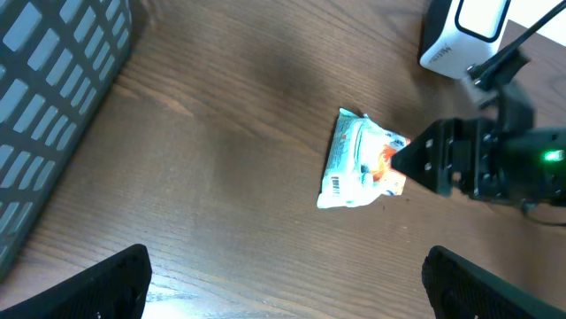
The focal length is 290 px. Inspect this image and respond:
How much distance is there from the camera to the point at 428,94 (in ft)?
1.382

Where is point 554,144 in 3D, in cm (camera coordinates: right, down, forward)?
(19.0, -1.1, 20.1)

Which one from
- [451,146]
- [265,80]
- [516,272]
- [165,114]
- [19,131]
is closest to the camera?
[19,131]

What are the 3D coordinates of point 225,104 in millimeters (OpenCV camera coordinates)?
(-72, -68, 346)

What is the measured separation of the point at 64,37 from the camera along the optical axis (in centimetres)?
18.8

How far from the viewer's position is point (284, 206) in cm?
33.9

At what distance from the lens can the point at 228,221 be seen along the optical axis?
0.321 meters

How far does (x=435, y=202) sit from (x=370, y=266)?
12.9cm

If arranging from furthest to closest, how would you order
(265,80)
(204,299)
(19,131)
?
(265,80)
(204,299)
(19,131)

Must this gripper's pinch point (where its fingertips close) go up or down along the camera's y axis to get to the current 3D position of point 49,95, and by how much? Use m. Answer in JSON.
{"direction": "up", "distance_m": 0.079}

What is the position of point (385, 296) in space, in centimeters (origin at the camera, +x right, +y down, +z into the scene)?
(12.2, 16.6, 34.8)

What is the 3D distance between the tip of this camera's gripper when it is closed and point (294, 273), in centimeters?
25.2

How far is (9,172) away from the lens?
0.192 meters

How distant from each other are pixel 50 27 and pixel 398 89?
386 millimetres

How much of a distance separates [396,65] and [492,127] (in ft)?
0.689

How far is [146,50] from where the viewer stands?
336mm

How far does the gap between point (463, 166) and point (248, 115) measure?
231mm

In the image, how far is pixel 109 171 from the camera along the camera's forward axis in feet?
0.990

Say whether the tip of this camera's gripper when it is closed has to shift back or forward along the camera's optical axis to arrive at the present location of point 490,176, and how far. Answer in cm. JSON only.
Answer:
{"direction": "forward", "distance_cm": 13.7}

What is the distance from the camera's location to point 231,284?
1.016 ft

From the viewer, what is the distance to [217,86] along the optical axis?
1.142ft

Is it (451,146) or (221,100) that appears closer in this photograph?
(451,146)

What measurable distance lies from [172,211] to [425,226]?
0.318m

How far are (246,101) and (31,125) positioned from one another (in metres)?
0.208

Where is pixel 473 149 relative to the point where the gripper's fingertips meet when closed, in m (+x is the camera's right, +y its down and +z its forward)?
(0.156, -0.043, 0.139)

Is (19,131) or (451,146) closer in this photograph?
(19,131)

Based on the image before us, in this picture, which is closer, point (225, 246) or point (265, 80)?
point (225, 246)
